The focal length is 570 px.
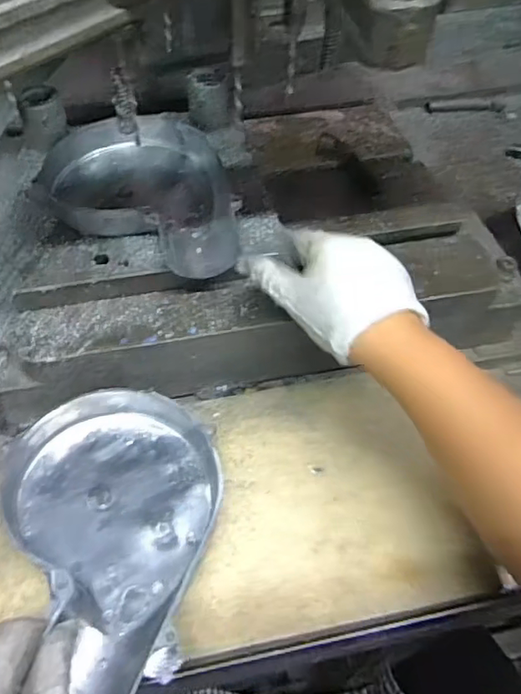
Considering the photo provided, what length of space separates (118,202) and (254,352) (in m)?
0.178

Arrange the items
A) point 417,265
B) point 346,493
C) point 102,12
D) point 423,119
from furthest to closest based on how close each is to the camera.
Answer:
1. point 423,119
2. point 417,265
3. point 346,493
4. point 102,12

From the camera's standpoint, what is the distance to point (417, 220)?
52.2 cm

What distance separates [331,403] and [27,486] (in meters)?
0.240

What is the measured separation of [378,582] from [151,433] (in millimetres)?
189

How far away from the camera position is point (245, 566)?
39.8 centimetres

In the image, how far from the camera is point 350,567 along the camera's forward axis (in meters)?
0.400

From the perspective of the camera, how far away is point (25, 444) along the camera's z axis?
40.2 centimetres

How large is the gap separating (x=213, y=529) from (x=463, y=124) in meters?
0.687

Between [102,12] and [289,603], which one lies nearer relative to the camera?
[102,12]

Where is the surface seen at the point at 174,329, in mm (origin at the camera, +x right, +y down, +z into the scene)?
(-68, -14, 439)

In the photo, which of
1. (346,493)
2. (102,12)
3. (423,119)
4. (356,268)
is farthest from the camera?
(423,119)

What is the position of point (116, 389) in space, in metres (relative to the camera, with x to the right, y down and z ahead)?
(-0.113, 0.032, 0.440)

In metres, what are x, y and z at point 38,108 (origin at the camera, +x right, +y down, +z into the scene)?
(-0.202, -0.216, 0.487)

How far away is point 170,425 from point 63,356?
99 millimetres

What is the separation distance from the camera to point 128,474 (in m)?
0.424

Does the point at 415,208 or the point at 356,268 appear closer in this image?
the point at 356,268

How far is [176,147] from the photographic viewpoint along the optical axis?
0.530 metres

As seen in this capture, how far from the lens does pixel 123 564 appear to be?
380 mm

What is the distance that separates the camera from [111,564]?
0.379 m

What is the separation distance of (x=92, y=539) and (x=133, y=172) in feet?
1.067

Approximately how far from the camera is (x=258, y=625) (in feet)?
1.252

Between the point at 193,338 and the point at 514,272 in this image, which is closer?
the point at 193,338
